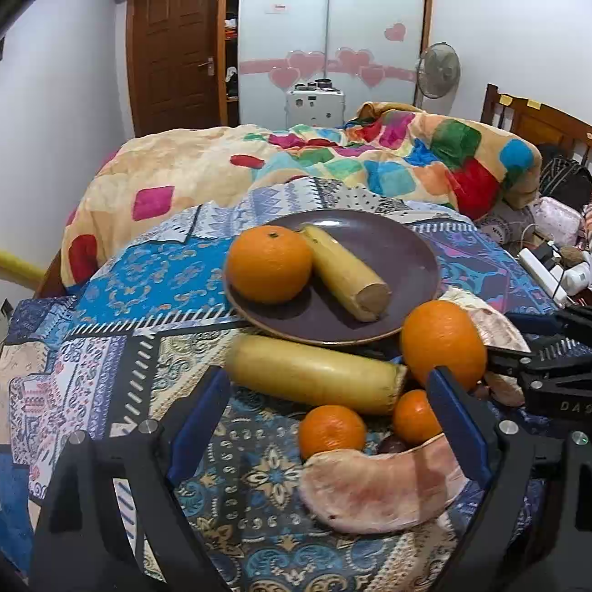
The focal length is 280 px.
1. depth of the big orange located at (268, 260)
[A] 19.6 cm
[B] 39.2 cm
[A] 19.6 cm
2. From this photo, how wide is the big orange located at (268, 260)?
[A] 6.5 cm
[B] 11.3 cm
[A] 6.5 cm
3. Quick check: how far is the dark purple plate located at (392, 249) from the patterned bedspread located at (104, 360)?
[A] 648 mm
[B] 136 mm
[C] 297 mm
[C] 297 mm
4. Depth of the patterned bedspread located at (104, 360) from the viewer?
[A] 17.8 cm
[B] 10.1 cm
[A] 17.8 cm
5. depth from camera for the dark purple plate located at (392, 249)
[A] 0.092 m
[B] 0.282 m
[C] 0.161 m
[B] 0.282 m
